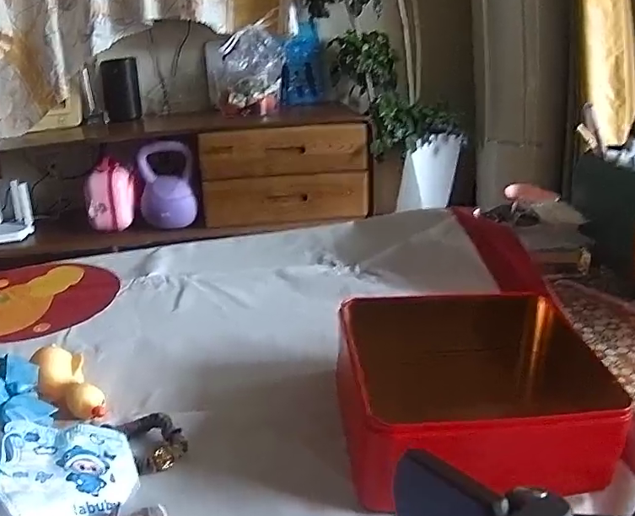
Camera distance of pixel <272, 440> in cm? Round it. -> 42 centimetres from the camera.
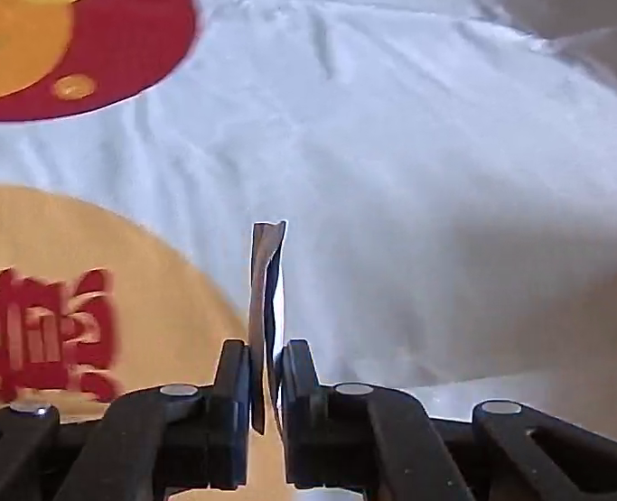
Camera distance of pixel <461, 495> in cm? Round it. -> 7 centimetres from the camera.
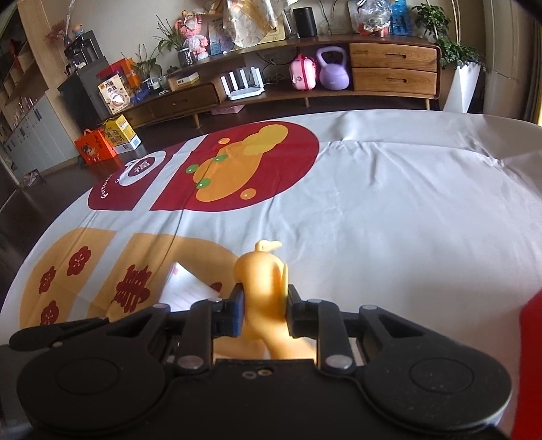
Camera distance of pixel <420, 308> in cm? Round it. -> 15 centimetres from the camera.
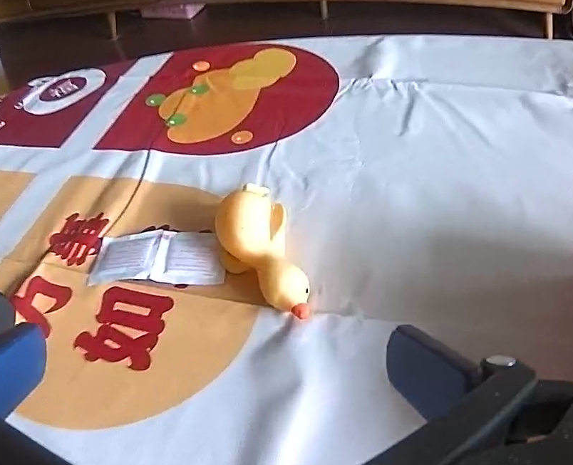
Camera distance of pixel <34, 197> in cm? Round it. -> 42 centimetres from the camera.
